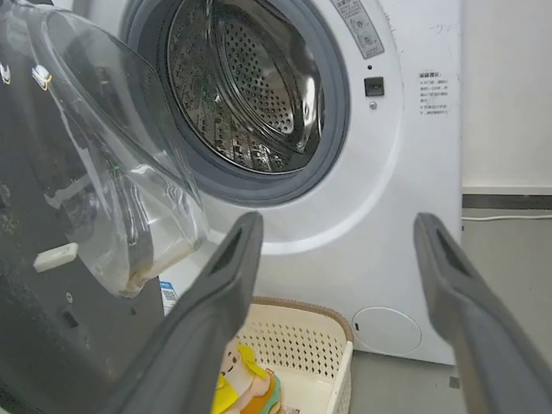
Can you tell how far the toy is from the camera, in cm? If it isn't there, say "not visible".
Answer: 56.0
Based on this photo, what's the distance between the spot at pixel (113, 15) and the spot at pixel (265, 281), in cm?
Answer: 44.8
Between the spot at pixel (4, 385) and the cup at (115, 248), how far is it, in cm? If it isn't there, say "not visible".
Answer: not visible
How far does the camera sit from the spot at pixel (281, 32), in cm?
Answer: 80.2
